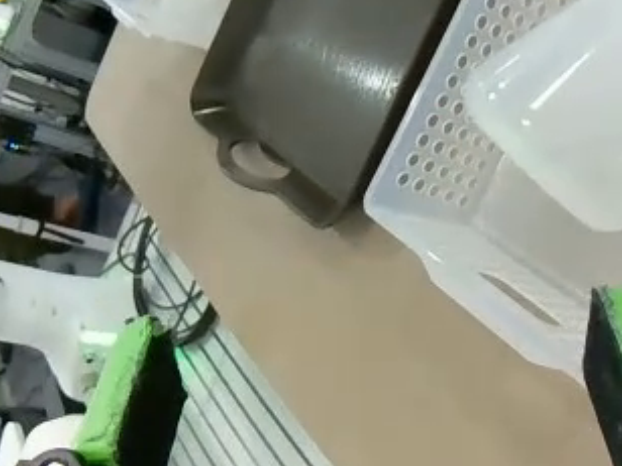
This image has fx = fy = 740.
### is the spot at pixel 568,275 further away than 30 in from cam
no

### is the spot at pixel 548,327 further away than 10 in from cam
yes

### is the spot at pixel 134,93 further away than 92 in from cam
no

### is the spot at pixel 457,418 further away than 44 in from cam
no

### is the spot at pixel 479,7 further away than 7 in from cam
yes

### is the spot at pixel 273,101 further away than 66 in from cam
no

